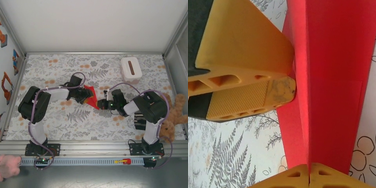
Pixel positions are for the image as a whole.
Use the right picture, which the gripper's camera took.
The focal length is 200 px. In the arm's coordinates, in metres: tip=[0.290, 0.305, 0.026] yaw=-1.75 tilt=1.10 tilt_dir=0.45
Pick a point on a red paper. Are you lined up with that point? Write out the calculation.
Red paper: pixel (337, 57)
Spot straight below the gripper: (328, 173)
Gap right in the picture: about 0.017 m
Gap up in the picture: about 0.057 m
Picture right, in the arm's axes = (cos(yaw), sin(yaw)) = (cos(-1.75), sin(-1.75)) = (-0.178, -0.984)
Picture up, in the arm's axes = (-sin(yaw), cos(yaw)) = (0.984, -0.178)
Move = gap right * picture right + gap up * picture up = 0.017 * (-0.178, -0.984) + 0.057 * (0.984, -0.178) = (0.053, -0.027) m
Target = tip + move = (0.290, 0.305) + (0.053, -0.027) = (0.343, 0.278) m
Length of the move = sqrt(0.053^2 + (-0.027)^2) = 0.059 m
Lined up (within 0.02 m)? 0.059 >= 0.02, so no
